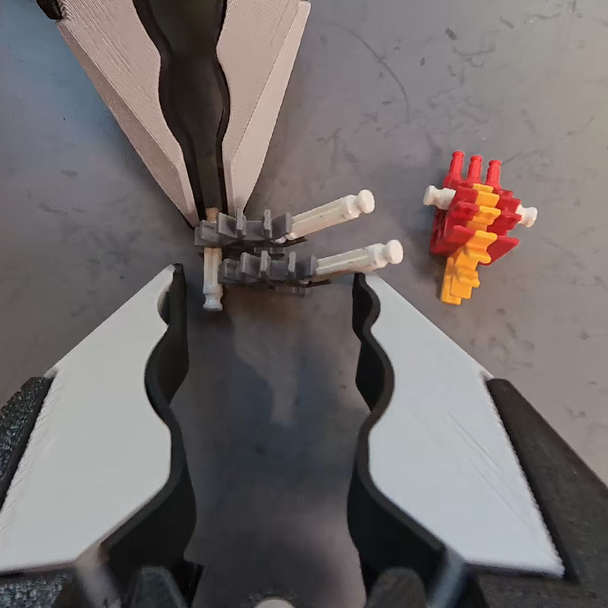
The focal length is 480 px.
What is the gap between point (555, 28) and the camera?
0.189 m

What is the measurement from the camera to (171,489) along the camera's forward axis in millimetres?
69

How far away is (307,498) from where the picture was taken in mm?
141

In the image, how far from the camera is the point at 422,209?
16.7 cm

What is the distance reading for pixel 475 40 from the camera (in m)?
0.185

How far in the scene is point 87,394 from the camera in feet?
0.281

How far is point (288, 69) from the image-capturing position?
13.3cm

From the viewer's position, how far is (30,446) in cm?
7.4

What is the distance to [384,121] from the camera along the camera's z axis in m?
0.174
